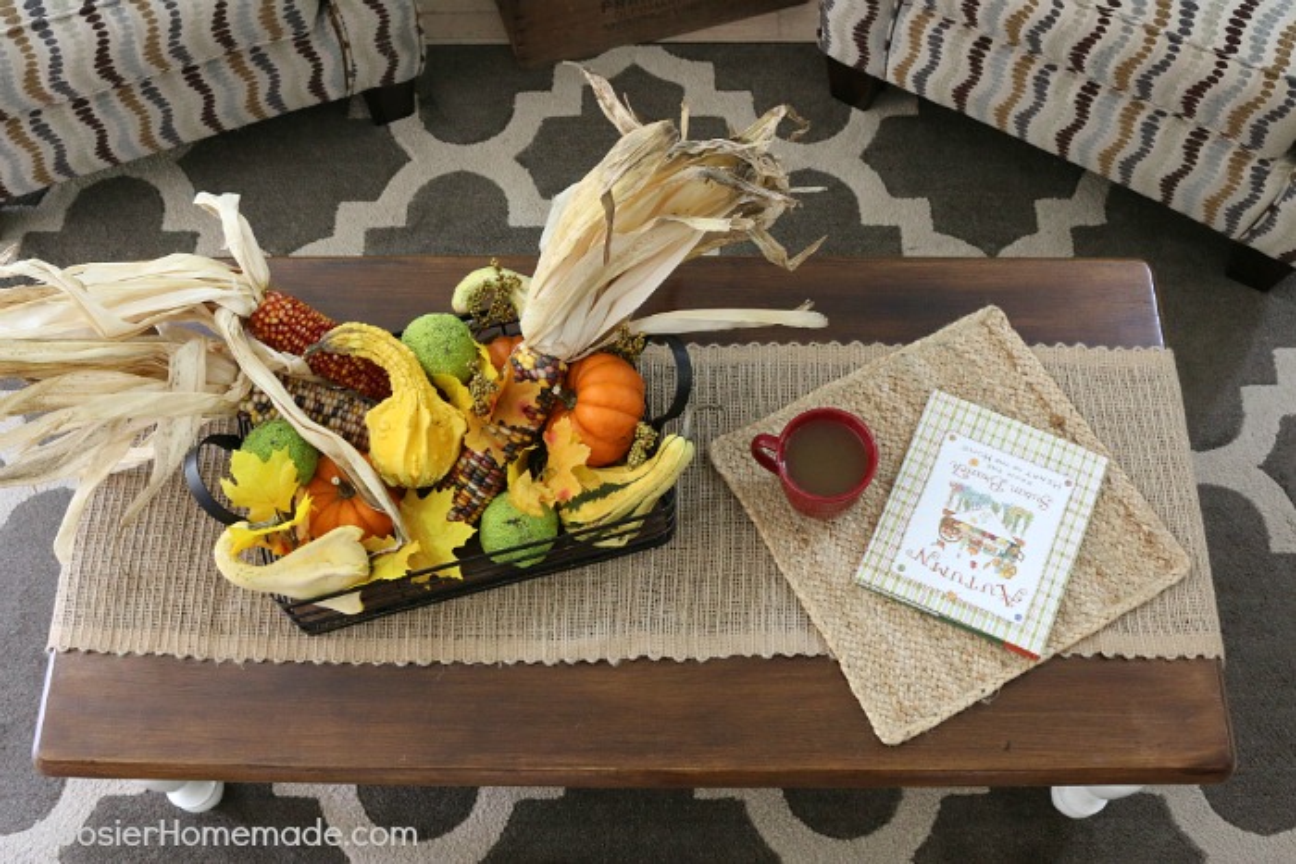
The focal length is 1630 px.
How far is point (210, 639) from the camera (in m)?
1.577
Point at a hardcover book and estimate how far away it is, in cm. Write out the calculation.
Location: (984, 522)
Endpoints: (963, 626), (1006, 417)
Apparent span = sqrt((1006 - 963)^2 + (626 - 417)^2) = 213 px
Physical span: about 21.0 cm
Distance from the camera = focal length * physical span / apparent span = 1630 * 21.0 / 213 = 160.7 cm
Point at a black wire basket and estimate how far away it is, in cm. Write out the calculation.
Location: (473, 552)
Endpoints: (265, 559), (672, 507)
Apparent span = sqrt((672 - 265)^2 + (559 - 507)^2) = 410 px
Physical span: about 39.3 cm
Distance from the camera = focal length * physical span / apparent span = 1630 * 39.3 / 410 = 156.2 cm
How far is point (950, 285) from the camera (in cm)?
172.9
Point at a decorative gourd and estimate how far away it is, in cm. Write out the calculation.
Location: (402, 415)
Endpoints: (356, 322), (437, 480)
Apparent span = sqrt((437 - 356)^2 + (480 - 322)^2) = 178 px
Physical span: about 15.9 cm
Distance from the camera = focal length * physical span / apparent span = 1630 * 15.9 / 178 = 145.6 cm
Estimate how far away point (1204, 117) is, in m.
1.968
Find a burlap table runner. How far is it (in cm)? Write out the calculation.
Location: (615, 594)
Endpoints: (50, 631), (1189, 474)
Apparent span = sqrt((1189 - 50)^2 + (631 - 474)^2) = 1150 px
Physical span: about 112.6 cm
Distance from the camera = focal length * physical span / apparent span = 1630 * 112.6 / 1150 = 159.6 cm
